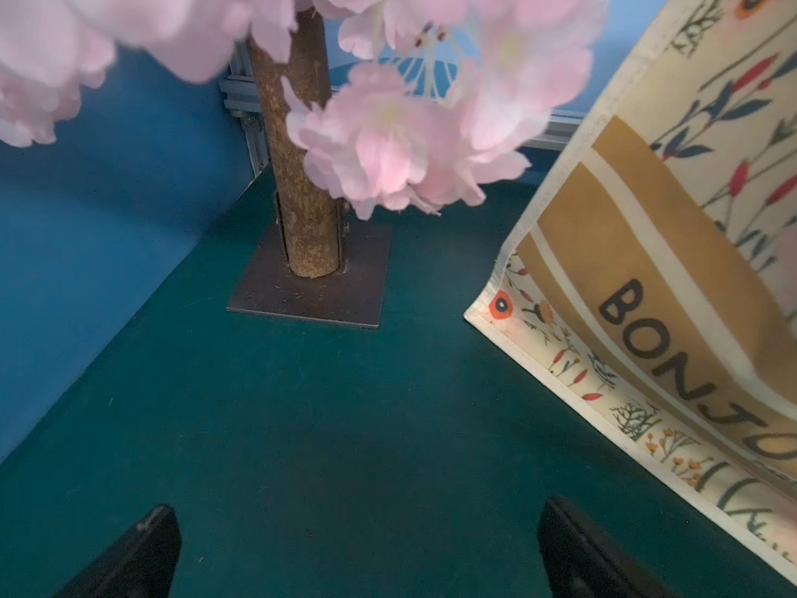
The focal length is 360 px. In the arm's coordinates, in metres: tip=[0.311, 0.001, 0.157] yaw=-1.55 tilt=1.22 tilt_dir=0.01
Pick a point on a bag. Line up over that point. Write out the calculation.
Bag: pixel (659, 242)
Going straight down, the gripper lands at: (355, 576)
Error right in the image ≈ 0.141 m
Error up in the image ≈ 0.103 m
Image right, in the arm's axes = (cos(yaw), sin(yaw)) = (cos(-1.55), sin(-1.55)) = (0.021, -1.000)
Image up, in the arm's axes = (-sin(yaw), cos(yaw)) = (1.000, 0.021)
Move = error right × image right + error up × image up = 0.141 × (0.021, -1.000) + 0.103 × (1.000, 0.021) = (0.106, -0.139) m
Target = tip + move = (0.311, 0.001) + (0.106, -0.139) = (0.417, -0.138) m
Length of the move = √(0.106² + (-0.139)²) = 0.175 m
Already lined up (within 0.02 m)? 0.175 ≥ 0.02, so no
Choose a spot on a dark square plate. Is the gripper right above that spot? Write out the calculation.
Dark square plate: pixel (312, 297)
Going straight down, the gripper lands at: (355, 576)
Error right in the image ≈ -0.041 m
Error up in the image ≈ 0.190 m
Image right, in the arm's axes = (cos(yaw), sin(yaw)) = (cos(-1.55), sin(-1.55)) = (0.021, -1.000)
Image up, in the arm's axes = (-sin(yaw), cos(yaw)) = (1.000, 0.021)
Move = error right × image right + error up × image up = -0.041 × (0.021, -1.000) + 0.190 × (1.000, 0.021) = (0.189, 0.045) m
Target = tip + move = (0.311, 0.001) + (0.189, 0.045) = (0.500, 0.046) m
Length of the move = √(0.189² + 0.045²) = 0.194 m
Lined up (within 0.02 m)? 0.194 ≥ 0.02, so no
